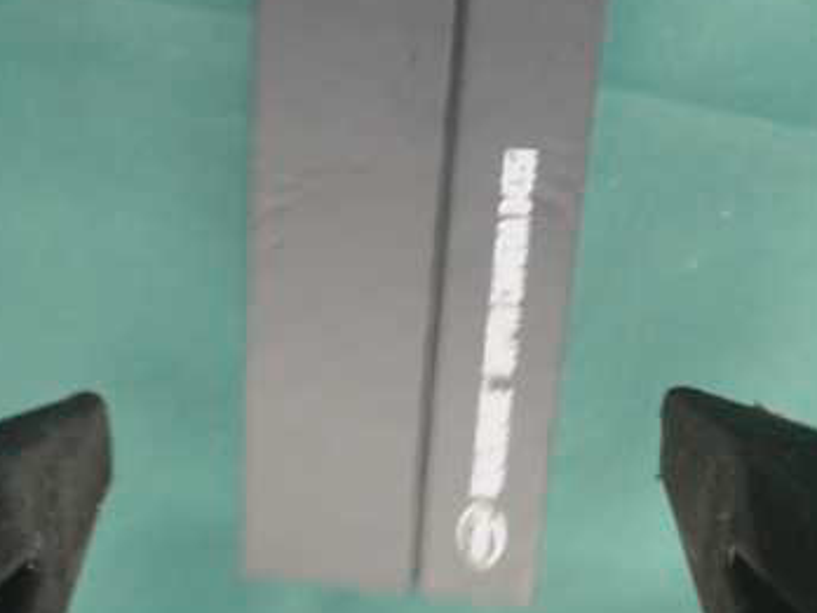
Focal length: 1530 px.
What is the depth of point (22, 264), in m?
0.34
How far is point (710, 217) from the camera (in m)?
0.33
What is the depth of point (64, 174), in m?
0.34
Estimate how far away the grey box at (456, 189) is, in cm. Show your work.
Physical size ≈ 5.1 cm
Opposite edges: (249, 184), (580, 193)
Apparent size = √((580 − 249)² + (193 − 184)²) = 331 px
Depth = focal length × physical size / apparent size = 1530 × 5.1 / 331 = 23.6 cm
